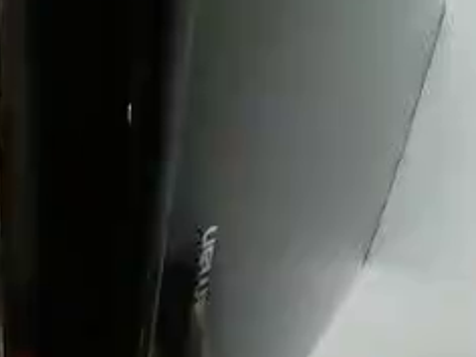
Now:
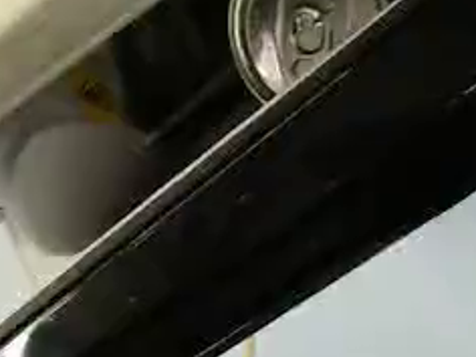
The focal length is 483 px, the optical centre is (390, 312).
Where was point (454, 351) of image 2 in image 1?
[413, 345]
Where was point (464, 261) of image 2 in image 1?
[391, 259]
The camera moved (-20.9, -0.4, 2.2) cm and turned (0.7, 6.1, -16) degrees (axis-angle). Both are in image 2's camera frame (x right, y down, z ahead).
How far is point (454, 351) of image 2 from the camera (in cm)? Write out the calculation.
In image 1: (413, 345)
Lens distortion: small
With the camera's turn undone = (413, 345) rotated by (-0.7, -6.1, 16) degrees = (351, 349)
Disparity in x = 351 − 454 = -103 px
Pixels from centre = 351 − 390 = -39 px
Depth = (focal length × move right − pixels from centre × move ahead) / disparity = (483 × (-20.9) − (-39) × 2.2) / (-103) = (-10094.7 − (-85.8)) / (-103) = -10008.9 / (-103) = 97.2 cm
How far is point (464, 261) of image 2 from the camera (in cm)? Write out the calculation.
In image 1: (391, 259)
Lens distortion: small
With the camera's turn undone = (391, 259) rotated by (-0.7, -6.1, 16) degrees = (354, 260)
Disparity in x = 354 − 464 = -110 px
Pixels from centre = 354 − 390 = -36 px
Depth = (focal length × move right − pixels from centre × move ahead) / disparity = (483 × (-20.9) − (-36) × 2.2) / (-110) = (-10094.7 − (-79.2)) / (-110) = -10015.5 / (-110) = 91.0 cm
